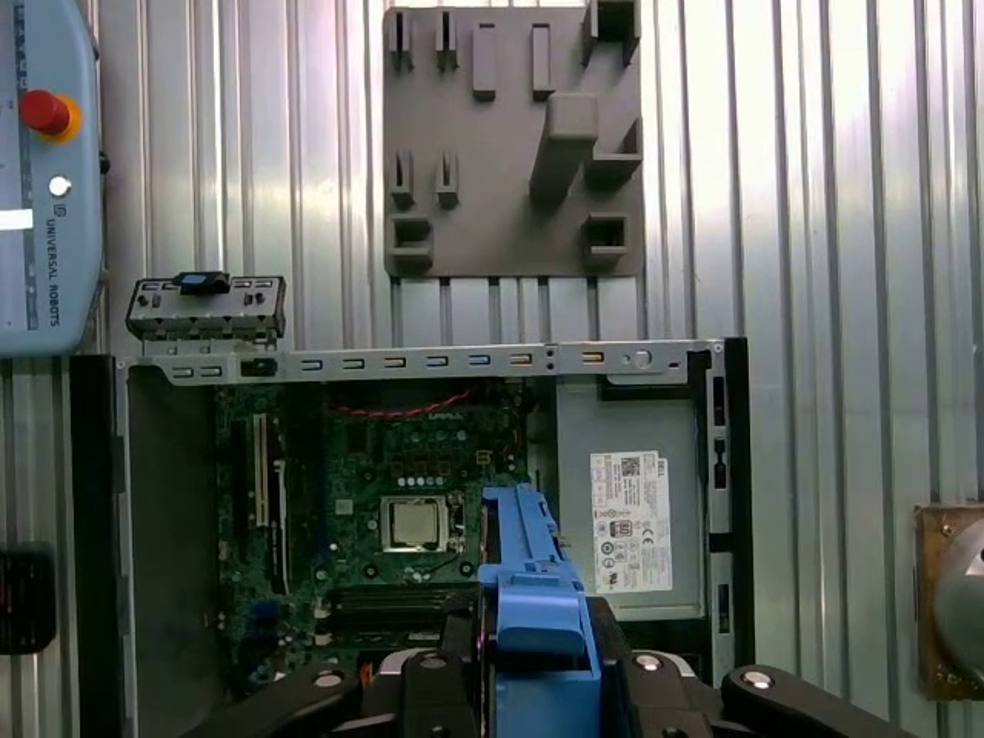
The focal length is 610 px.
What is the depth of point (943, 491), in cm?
49.7
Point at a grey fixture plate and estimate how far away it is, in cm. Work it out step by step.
Position in the image: (515, 139)
Endpoints: (384, 143), (641, 136)
Apparent span = √((641 − 384)² + (143 − 136)²) = 257 px
Real span ≈ 20.0 cm
Distance = focal length × real span / apparent span = 610 × 20.0 / 257 = 47.5 cm
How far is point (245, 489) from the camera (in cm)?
46.8
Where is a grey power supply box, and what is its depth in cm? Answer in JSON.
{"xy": [631, 515], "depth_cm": 33.4}
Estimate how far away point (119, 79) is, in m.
0.490
